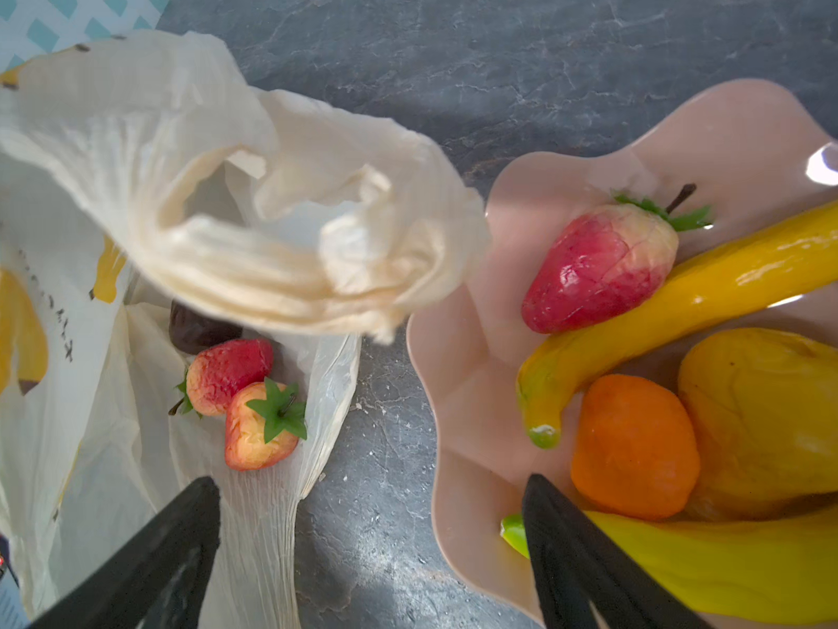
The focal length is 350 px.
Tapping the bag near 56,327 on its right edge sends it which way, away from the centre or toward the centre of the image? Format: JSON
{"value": "away from the centre"}
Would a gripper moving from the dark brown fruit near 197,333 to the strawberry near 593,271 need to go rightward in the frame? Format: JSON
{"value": "yes"}
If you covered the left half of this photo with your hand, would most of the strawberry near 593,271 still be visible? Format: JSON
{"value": "yes"}
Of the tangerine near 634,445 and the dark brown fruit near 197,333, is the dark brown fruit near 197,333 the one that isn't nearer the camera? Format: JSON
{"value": "yes"}
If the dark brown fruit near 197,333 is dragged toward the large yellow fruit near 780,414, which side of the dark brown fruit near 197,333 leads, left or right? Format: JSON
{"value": "right"}
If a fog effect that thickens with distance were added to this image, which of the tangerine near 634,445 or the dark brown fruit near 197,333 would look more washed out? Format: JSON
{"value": "the dark brown fruit"}
